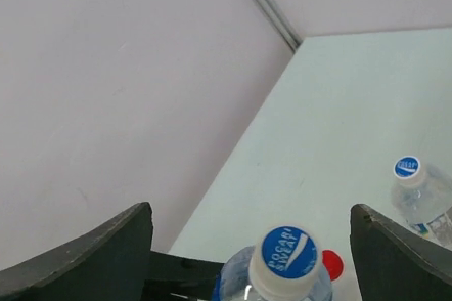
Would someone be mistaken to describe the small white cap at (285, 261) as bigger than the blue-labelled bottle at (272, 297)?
Yes
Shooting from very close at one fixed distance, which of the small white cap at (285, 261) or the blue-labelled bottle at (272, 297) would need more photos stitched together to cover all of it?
The blue-labelled bottle
